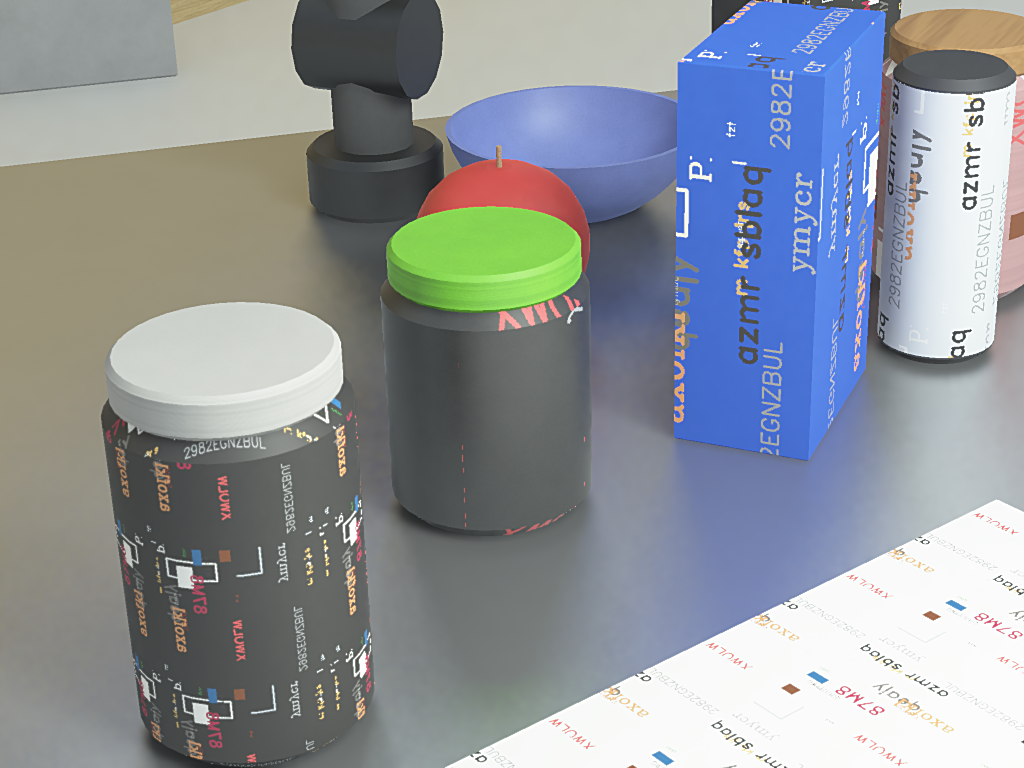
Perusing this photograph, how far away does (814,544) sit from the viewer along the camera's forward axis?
0.76 m

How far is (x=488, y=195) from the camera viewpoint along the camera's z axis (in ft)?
2.97

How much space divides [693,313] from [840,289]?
65 millimetres

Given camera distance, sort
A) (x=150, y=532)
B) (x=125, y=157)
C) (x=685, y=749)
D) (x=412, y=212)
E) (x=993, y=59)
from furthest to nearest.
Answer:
1. (x=125, y=157)
2. (x=412, y=212)
3. (x=993, y=59)
4. (x=685, y=749)
5. (x=150, y=532)

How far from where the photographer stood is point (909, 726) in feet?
2.14

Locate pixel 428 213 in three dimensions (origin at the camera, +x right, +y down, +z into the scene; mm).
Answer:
(-39, -80, 920)

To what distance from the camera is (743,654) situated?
69.2 centimetres

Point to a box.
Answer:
[775,224]

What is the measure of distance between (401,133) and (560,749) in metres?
0.51

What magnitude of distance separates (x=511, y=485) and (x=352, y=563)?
0.14 metres

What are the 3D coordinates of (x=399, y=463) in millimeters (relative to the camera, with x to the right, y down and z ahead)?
(-44, 31, 775)

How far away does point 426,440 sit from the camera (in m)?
0.76

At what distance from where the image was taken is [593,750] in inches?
25.39

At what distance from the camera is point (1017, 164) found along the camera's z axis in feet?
3.04

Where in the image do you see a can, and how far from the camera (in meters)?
(945, 204), 0.861 meters

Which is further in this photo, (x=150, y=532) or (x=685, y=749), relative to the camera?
(x=685, y=749)

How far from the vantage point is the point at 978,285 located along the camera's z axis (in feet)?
2.89

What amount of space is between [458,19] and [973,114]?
9.793ft

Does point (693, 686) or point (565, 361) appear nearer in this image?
point (693, 686)
